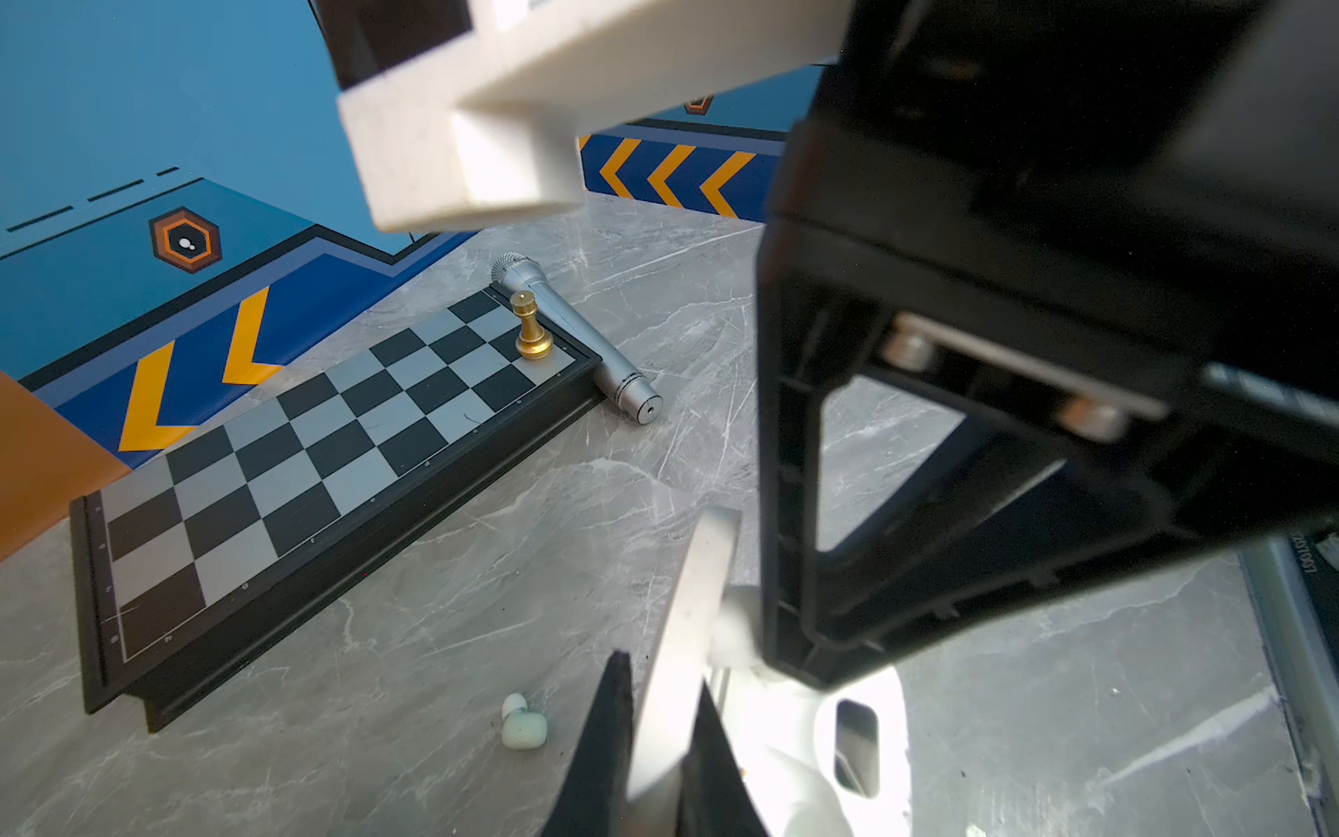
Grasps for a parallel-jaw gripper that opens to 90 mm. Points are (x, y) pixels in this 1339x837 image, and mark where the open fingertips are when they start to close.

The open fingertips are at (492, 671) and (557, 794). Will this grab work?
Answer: Yes

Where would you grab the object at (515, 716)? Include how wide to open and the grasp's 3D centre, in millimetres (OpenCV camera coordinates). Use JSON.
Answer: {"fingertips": [[492, 771], [552, 690]], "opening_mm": 40, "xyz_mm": [-64, 149, 234]}

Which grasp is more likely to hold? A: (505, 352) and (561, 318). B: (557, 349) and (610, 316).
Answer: A

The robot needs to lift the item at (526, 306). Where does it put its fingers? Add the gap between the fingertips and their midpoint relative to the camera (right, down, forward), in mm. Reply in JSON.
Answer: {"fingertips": [[504, 340], [557, 326]], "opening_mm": 42, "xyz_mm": [-94, -56, 364]}

